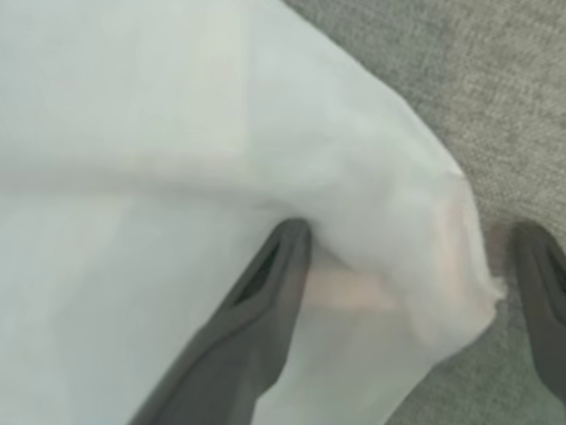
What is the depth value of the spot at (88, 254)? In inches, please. 4.1 in
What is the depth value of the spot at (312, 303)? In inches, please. 3.9 in
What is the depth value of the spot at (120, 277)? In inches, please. 4.1 in
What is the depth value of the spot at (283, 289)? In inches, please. 3.5 in
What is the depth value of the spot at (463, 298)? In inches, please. 3.6 in
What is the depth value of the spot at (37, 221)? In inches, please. 4.1 in
